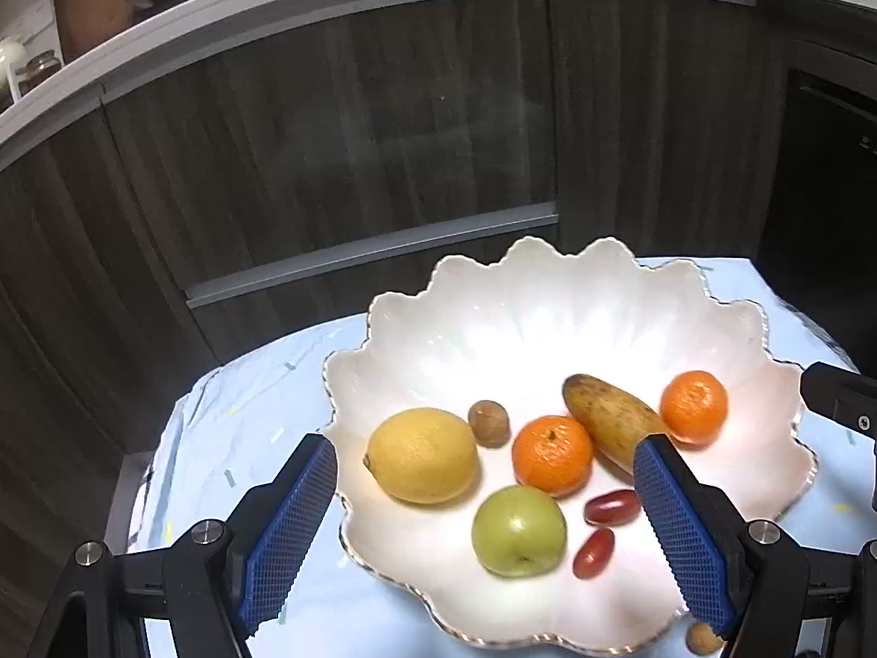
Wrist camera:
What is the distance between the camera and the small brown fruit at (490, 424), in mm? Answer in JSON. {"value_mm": 272}
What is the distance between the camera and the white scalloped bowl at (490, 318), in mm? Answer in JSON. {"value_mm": 339}
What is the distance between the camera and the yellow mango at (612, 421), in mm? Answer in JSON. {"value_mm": 236}
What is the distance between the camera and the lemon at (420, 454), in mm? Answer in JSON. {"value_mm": 225}
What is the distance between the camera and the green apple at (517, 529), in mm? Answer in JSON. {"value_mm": 197}
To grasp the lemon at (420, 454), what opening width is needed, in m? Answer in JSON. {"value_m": 0.061}
